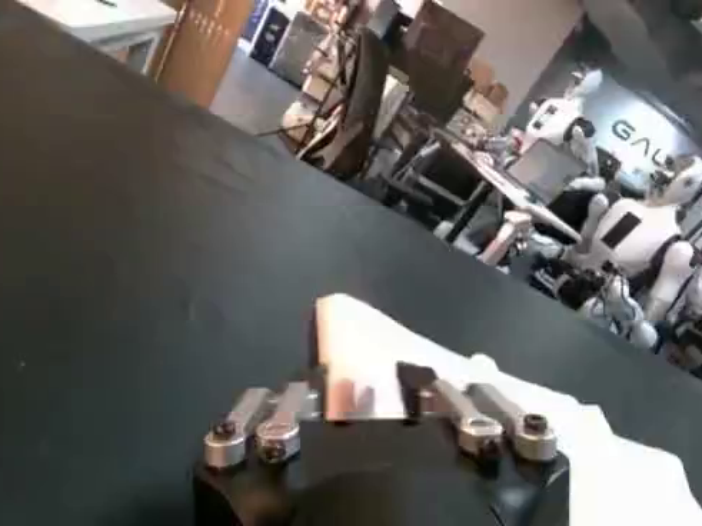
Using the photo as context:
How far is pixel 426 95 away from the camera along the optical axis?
2295 millimetres

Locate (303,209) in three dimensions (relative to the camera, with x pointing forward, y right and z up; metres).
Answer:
(0.470, -0.047, 0.053)

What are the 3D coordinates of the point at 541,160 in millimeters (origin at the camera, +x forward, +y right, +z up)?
(2084, 836, 450)

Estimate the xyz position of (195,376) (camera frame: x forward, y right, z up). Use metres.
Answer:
(0.224, -0.075, -0.054)

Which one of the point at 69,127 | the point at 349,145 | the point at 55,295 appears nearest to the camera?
the point at 55,295

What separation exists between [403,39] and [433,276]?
2.040 metres

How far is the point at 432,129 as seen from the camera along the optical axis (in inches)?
93.84

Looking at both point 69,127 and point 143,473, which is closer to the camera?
point 143,473

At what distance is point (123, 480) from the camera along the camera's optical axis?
0.550ft

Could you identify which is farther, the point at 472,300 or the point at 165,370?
the point at 472,300

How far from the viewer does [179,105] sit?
0.520 meters

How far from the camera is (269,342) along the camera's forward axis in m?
0.275

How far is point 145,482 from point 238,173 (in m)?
0.332

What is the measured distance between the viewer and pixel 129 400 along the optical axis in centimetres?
19.5

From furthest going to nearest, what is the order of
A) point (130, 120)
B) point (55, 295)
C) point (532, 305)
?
point (532, 305) > point (130, 120) > point (55, 295)

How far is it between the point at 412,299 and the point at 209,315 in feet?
0.718

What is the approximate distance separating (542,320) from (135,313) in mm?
501

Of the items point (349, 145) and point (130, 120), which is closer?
point (130, 120)

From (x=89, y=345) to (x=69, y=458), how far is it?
55mm

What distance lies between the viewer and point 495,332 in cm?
47.7

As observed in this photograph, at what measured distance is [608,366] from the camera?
23.12 inches

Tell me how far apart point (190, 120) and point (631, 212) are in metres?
2.005

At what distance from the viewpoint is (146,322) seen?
9.27 inches
